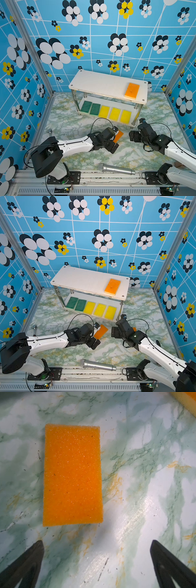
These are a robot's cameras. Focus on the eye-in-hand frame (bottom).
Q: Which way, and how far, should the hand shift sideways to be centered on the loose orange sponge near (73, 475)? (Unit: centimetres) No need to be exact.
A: 3 cm left.
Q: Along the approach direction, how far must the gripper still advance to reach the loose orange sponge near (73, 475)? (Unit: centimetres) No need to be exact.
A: 6 cm.
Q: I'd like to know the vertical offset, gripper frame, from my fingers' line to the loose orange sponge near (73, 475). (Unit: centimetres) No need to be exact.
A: 4 cm up.
